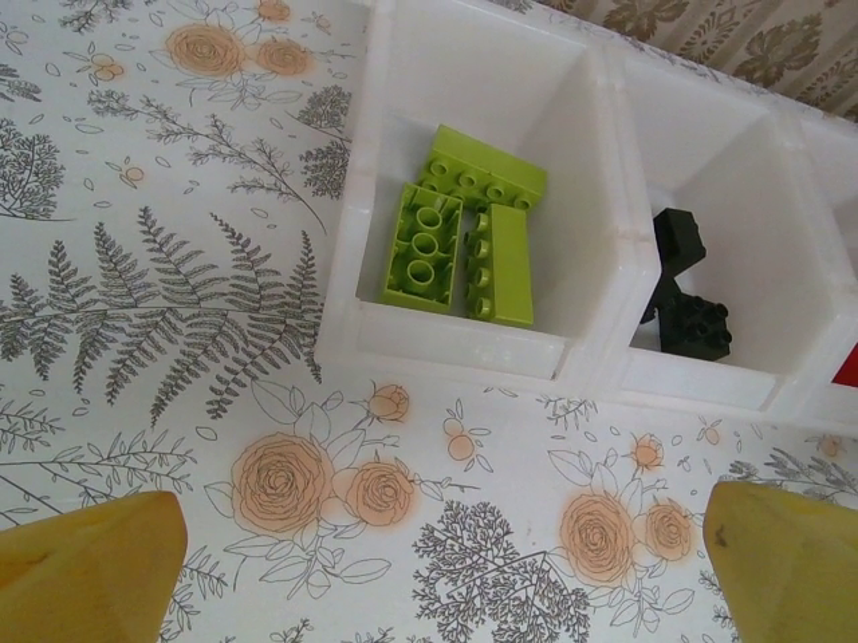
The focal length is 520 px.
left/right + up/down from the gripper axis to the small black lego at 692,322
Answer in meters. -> 0.143 m right / 0.056 m down
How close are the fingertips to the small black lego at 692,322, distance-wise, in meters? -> about 0.248 m
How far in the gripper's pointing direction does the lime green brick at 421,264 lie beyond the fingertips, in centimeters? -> about 16.4 cm
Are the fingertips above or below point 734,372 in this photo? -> below
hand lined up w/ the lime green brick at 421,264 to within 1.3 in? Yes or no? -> yes
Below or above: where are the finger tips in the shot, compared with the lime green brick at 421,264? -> below
